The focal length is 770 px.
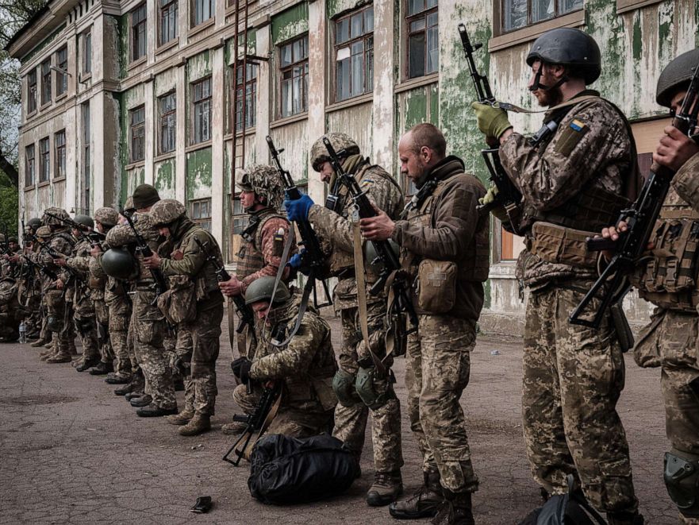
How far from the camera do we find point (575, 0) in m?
11.9

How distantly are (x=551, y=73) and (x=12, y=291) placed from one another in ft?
44.9

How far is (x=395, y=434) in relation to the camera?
15.5 ft

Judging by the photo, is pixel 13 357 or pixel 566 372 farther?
pixel 13 357

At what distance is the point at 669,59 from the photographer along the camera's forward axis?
10.4 meters

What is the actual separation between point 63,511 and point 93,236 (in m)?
5.66

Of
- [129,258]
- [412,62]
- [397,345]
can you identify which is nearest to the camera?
[397,345]

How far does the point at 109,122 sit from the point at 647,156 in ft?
70.7

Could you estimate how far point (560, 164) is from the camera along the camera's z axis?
329 centimetres

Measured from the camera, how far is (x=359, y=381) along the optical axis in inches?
183

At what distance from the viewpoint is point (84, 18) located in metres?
28.9

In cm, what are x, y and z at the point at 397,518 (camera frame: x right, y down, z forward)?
(27, 142, 431)

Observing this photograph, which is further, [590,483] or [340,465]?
[340,465]

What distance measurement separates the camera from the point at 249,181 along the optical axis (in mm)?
6510

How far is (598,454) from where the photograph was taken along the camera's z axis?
3297 mm

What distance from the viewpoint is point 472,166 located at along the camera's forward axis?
13.5 meters

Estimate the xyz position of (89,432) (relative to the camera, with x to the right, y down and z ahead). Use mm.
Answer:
(-2270, 1481, 6754)

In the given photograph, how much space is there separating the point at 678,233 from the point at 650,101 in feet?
27.7

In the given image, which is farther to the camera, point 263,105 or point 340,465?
point 263,105

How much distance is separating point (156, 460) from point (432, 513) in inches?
93.4

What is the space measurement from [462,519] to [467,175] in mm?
1825

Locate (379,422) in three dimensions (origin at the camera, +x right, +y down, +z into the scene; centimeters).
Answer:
(18, 97, 472)

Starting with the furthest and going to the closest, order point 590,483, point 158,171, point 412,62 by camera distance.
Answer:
point 158,171
point 412,62
point 590,483
